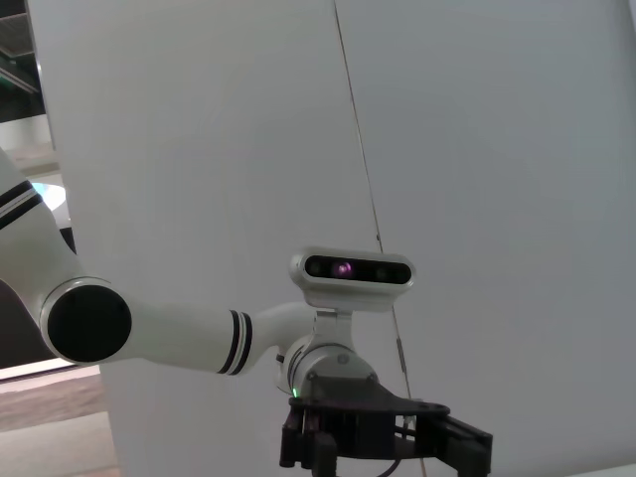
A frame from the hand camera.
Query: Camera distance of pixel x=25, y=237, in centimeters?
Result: roughly 47.8 cm
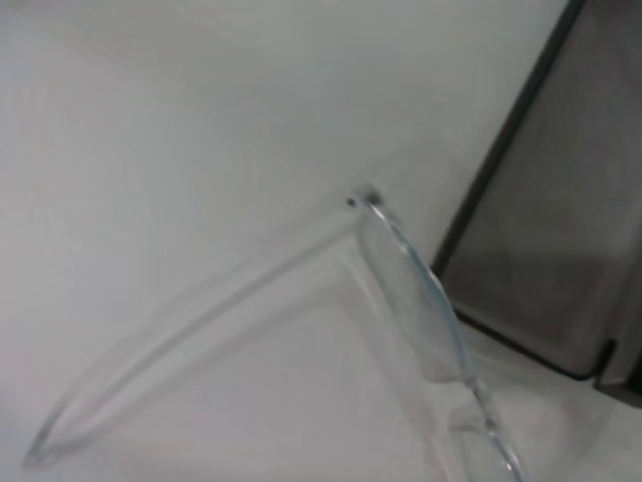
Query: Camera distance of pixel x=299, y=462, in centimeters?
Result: roughly 21.8 cm
